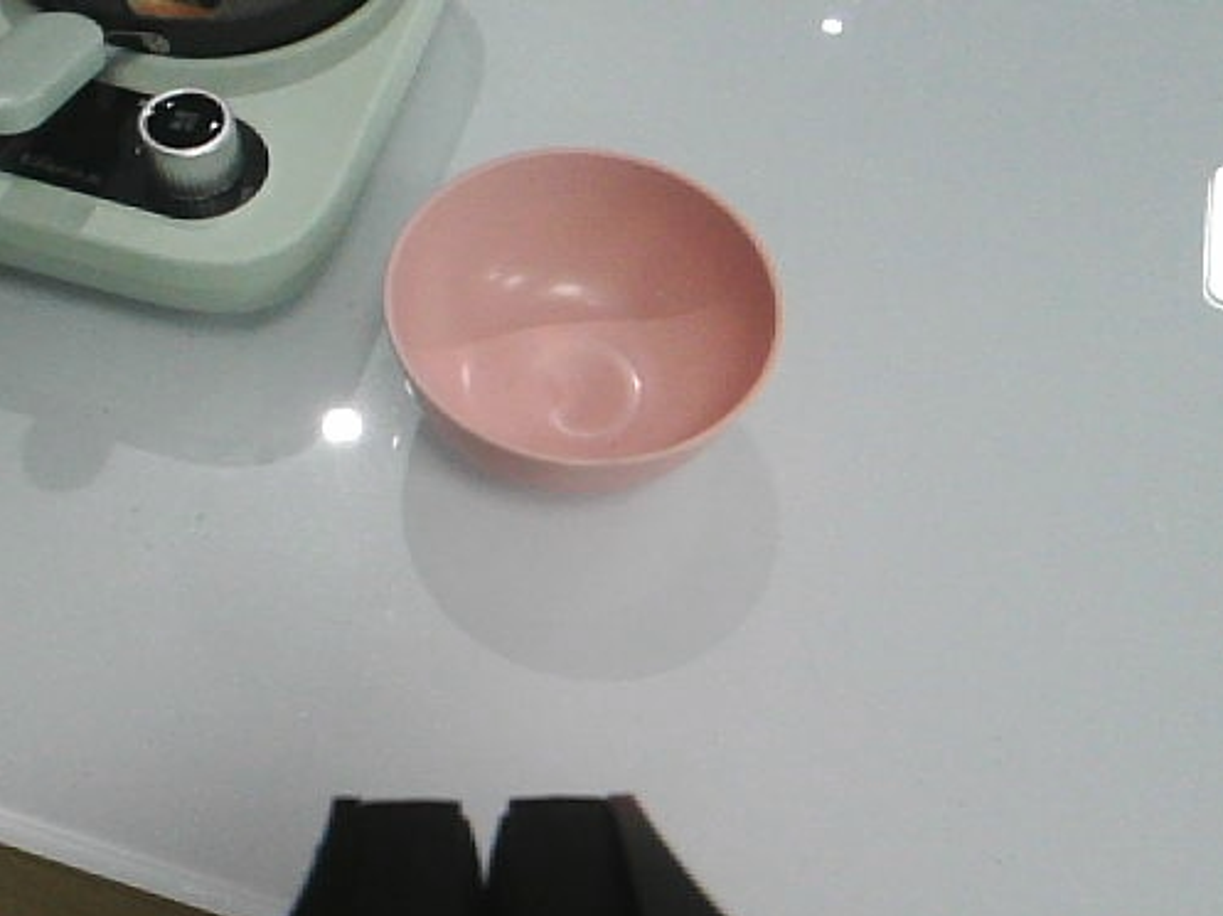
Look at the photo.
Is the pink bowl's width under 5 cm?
No.
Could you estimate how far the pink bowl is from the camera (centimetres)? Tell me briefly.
The pink bowl has a depth from the camera of 44.5 cm.
